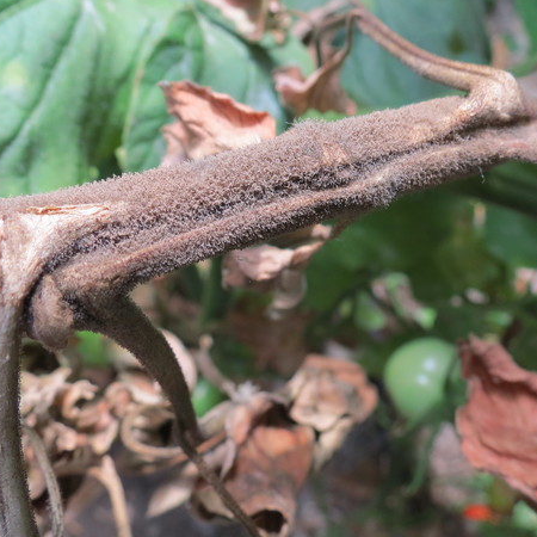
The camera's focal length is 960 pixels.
Euclidean the point at x=62, y=438–the small green fruit located at x=419, y=375:
4.8 in.
farther target (the small green fruit located at x=419, y=375, the point at x=62, y=438):
The small green fruit located at x=419, y=375.
the point at x=327, y=155 depth:
6.8 in.
distance the point at x=327, y=155 to the point at x=251, y=402:
2.9 in.
the point at x=251, y=402 depth (from camera):
8.7 in.
the point at x=487, y=143 distance from lens:
7.3 in.
